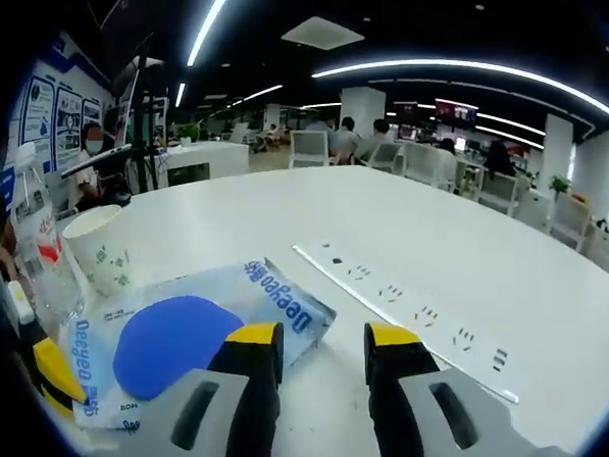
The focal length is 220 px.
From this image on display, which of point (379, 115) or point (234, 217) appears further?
point (379, 115)

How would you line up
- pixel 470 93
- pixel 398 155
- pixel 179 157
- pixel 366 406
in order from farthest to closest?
pixel 470 93
pixel 398 155
pixel 179 157
pixel 366 406

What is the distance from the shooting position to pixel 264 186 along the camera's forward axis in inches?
21.69

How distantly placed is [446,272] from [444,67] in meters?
4.484

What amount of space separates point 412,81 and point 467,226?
4.800m

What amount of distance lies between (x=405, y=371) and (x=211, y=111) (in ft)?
19.038

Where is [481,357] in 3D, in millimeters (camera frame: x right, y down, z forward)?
(152, 113, 114)

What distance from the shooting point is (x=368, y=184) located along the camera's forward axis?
63.7cm

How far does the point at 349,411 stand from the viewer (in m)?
0.099

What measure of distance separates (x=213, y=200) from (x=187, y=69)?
5.283 m

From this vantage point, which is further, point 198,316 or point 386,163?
point 386,163

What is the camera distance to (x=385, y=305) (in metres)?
0.189

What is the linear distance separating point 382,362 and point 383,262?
0.197m

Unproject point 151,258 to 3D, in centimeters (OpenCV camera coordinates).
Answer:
(-20.1, 3.9, 23.1)

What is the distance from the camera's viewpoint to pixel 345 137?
2649 millimetres

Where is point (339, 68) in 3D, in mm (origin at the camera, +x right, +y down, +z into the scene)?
(640, -3174, 3422)

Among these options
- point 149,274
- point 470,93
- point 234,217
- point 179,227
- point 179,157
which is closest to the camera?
point 149,274

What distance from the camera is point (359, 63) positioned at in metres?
3.145

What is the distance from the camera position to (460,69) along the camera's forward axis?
2.350 meters

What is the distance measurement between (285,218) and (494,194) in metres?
2.525

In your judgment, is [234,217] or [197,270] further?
[234,217]

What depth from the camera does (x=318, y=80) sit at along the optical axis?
4028 millimetres

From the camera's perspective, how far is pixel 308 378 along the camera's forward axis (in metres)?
0.123
